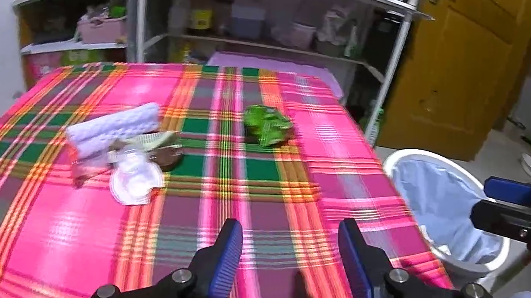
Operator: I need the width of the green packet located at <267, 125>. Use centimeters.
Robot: 5.7
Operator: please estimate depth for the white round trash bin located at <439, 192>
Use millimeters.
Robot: 442
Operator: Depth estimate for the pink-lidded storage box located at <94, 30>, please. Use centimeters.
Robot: 73.4
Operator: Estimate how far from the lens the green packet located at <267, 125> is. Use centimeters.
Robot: 30.1
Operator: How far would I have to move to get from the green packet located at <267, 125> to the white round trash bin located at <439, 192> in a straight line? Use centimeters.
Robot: 35.2
